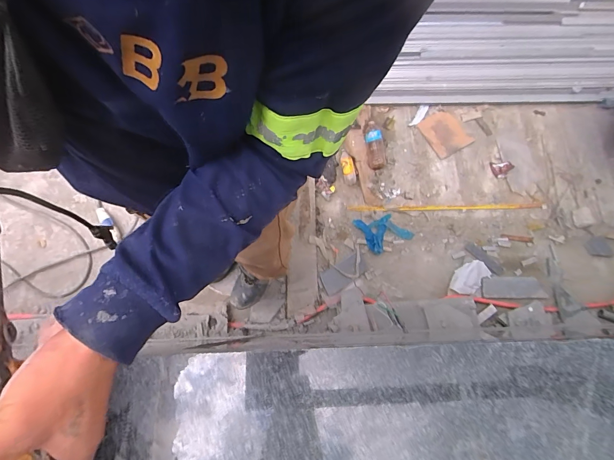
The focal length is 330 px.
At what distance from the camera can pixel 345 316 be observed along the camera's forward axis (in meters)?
1.347

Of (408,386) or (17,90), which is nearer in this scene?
(17,90)

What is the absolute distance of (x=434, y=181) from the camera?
62.37 inches

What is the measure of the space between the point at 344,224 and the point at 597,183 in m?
1.104

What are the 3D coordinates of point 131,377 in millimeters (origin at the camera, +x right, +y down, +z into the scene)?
(-149, 125, 281)

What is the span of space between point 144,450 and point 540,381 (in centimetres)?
33.4

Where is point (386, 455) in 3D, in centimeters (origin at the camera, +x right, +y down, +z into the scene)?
(6.5, 18.2, 26.7)

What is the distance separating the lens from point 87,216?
149.8 cm

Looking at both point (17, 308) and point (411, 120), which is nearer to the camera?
point (17, 308)

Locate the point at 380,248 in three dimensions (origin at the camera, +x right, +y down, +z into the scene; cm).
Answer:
(32.5, 8.4, 146.0)

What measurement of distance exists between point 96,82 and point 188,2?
97mm

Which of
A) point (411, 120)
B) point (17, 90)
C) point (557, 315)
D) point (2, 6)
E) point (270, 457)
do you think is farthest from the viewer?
point (411, 120)

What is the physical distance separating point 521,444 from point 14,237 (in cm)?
189.4

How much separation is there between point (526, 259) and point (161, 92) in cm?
161.8

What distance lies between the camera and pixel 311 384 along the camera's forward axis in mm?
281

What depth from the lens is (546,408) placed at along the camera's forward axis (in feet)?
0.904

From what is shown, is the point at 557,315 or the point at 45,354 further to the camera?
the point at 557,315

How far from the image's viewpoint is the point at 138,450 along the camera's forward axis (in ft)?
0.872

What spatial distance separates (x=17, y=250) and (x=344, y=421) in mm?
1765

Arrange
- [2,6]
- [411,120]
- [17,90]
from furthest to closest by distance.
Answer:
[411,120]
[17,90]
[2,6]

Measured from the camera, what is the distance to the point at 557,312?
1.297 meters

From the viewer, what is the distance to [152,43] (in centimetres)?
17.7

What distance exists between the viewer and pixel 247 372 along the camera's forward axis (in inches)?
11.20
